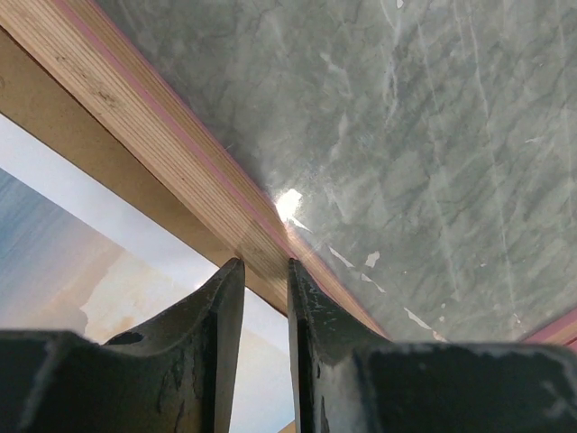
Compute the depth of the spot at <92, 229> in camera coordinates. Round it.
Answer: 15 cm
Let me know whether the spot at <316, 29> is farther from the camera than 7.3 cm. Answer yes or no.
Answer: yes
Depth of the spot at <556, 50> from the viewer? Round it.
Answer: 15 cm
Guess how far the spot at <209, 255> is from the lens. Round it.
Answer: 16 cm
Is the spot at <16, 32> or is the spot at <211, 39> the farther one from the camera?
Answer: the spot at <211, 39>
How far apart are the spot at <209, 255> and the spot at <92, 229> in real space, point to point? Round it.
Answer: 5 cm
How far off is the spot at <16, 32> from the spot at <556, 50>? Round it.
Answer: 19 cm
